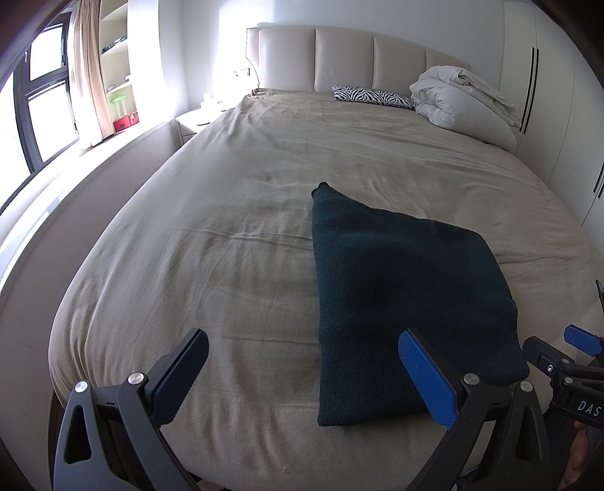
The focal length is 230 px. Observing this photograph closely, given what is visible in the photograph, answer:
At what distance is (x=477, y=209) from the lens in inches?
15.15

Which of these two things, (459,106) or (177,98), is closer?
(459,106)

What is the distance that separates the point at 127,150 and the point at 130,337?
1426mm

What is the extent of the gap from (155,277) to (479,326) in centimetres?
37.3

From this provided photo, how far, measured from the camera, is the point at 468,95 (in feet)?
2.496

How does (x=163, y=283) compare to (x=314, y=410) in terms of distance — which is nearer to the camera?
(x=314, y=410)

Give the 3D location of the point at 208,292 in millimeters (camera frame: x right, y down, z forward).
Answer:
(-103, 35, 238)

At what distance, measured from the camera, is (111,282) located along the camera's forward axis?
23.7 centimetres

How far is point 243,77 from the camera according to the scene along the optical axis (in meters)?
1.448

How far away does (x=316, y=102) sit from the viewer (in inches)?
45.31

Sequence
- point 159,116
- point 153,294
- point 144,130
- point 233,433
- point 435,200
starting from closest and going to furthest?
1. point 233,433
2. point 153,294
3. point 435,200
4. point 144,130
5. point 159,116

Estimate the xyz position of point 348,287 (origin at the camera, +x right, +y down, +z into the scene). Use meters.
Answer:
(0.041, 0.025, 0.203)

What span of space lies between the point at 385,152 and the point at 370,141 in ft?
0.312

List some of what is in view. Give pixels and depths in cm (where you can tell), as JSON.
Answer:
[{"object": "zebra-print pillow", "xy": [372, 97], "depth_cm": 121.8}, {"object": "dark teal knit sweater", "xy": [396, 302], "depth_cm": 19.8}, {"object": "headboard", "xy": [340, 56]}, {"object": "bundled white duvet", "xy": [464, 102], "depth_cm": 77.4}, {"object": "beige bed sheet", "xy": [226, 245], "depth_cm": 28.5}, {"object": "window ledge", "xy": [76, 181]}]

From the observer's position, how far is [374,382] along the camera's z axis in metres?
0.154

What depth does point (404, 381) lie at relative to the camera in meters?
0.152

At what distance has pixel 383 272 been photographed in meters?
0.216

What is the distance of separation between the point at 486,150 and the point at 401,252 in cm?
109.7
